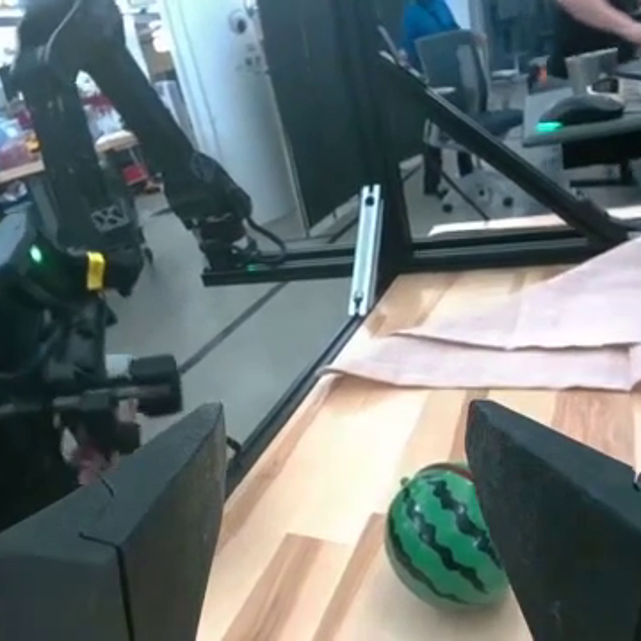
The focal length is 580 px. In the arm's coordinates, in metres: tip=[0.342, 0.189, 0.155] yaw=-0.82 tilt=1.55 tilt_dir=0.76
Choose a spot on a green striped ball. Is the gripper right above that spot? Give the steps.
Green striped ball: pixel (438, 542)
Going straight down, the gripper lands: below the picture
Offset right in the picture ≈ 0.028 m
Offset up in the picture ≈ 0.094 m
Picture right, in the arm's axes = (cos(yaw), sin(yaw)) = (cos(-0.82), sin(-0.82)) = (0.682, -0.731)
Picture up, in the arm's axes = (-sin(yaw), cos(yaw)) = (0.731, 0.682)
Move = offset right × picture right + offset up × picture up = 0.028 × (0.682, -0.731) + 0.094 × (0.731, 0.682) = (0.088, 0.044) m
Target = tip + move = (0.342, 0.189) + (0.088, 0.044) = (0.430, 0.233) m
Distance to move = √(0.088² + 0.044²) = 0.098 m
Lined up (within 0.02 m)? 0.098 ≥ 0.02, so no
